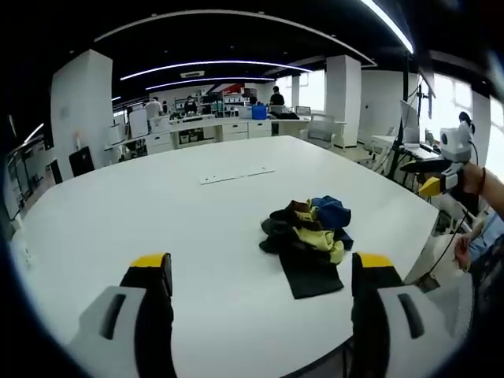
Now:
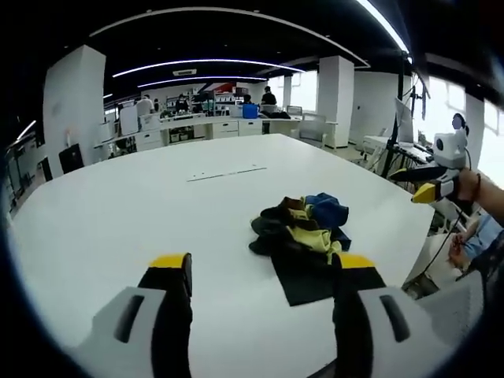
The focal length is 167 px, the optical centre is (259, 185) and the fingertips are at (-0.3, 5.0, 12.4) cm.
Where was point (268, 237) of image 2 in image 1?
[276, 237]
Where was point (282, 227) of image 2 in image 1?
[289, 228]
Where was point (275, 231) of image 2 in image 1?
[282, 232]
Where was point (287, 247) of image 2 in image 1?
[293, 246]
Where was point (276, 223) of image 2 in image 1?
[283, 224]
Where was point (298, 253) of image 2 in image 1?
[303, 251]
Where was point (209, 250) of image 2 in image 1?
[217, 250]
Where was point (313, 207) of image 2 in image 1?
[318, 209]
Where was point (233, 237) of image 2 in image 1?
[241, 238]
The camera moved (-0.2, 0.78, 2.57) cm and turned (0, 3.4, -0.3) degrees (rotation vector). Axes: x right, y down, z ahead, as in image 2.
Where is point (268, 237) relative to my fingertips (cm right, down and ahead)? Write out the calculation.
Same point in image 1: (276, 237)
Lens distortion: small
With the camera's turn undone = (276, 237) rotated by (0, -3.4, 0.3) degrees = (266, 237)
Shift in x = 266 - 268 = -2 px, too small to triangulate
Depth by eye ≈ 26.0 cm
Right of the camera ≈ 1.4 cm
Down from the camera ≈ 8.4 cm
From the fingertips = (right, down, depth) - fingertips = (1.4, 8.4, 26.0) - (-0.3, 5.0, 12.4) = (1.7, 3.4, 13.6) cm
Is that point where the fingertips would close? no
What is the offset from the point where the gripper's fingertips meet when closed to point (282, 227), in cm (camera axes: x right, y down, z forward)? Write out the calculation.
Same point in image 1: (289, 228)
Lens distortion: small
With the camera's turn undone = (289, 228) rotated by (0, -3.4, 0.3) degrees = (279, 228)
Shift in x = 279 - 282 = -3 px, too small to triangulate
Depth by eye ≈ 25.5 cm
Right of the camera ≈ 3.6 cm
Down from the camera ≈ 6.7 cm
From the fingertips = (right, down, depth) - fingertips = (3.6, 6.7, 25.5) - (-0.3, 5.0, 12.4) = (3.9, 1.7, 13.1) cm
Is that point where the fingertips would close? no
